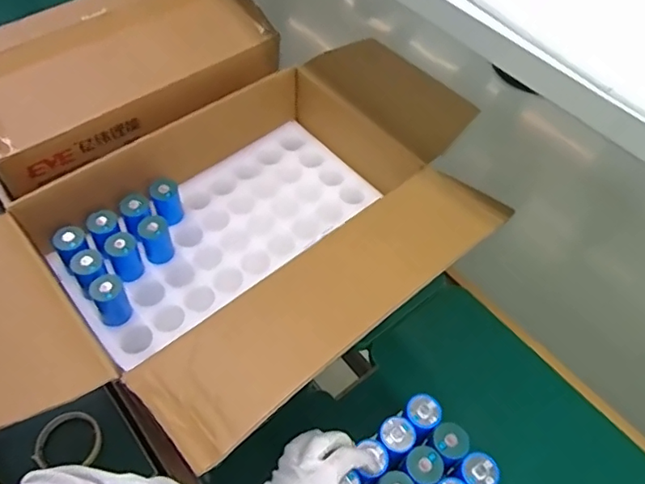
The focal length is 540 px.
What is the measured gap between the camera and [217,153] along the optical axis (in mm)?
870

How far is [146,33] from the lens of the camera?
2.786ft

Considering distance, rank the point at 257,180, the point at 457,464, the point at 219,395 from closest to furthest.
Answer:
the point at 219,395 < the point at 457,464 < the point at 257,180

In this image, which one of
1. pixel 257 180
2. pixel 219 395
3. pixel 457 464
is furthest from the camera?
pixel 257 180

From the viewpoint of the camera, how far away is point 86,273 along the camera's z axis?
2.263 feet

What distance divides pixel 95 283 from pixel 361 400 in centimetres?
40.3

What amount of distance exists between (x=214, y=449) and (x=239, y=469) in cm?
29.4

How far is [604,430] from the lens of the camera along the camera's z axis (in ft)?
2.62

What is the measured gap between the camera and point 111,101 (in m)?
0.88

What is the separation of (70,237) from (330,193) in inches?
15.22

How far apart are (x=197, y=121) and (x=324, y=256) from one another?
0.32m

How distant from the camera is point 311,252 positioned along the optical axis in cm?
63.9

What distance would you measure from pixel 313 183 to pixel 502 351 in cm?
39.6

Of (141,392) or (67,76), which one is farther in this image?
(67,76)

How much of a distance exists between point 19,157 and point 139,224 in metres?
0.19

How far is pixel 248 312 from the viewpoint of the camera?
589 millimetres

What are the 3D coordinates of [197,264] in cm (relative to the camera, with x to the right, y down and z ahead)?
(-18.1, 3.2, 78.3)

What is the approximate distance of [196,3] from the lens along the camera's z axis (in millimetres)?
893

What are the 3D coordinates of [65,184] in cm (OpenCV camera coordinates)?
(-34.4, -7.6, 71.8)

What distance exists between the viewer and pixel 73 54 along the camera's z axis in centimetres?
80.6

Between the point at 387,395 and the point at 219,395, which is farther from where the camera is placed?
the point at 387,395

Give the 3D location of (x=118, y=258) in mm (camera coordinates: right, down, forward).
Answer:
(-281, 23, 742)

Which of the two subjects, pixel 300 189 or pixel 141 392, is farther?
pixel 300 189
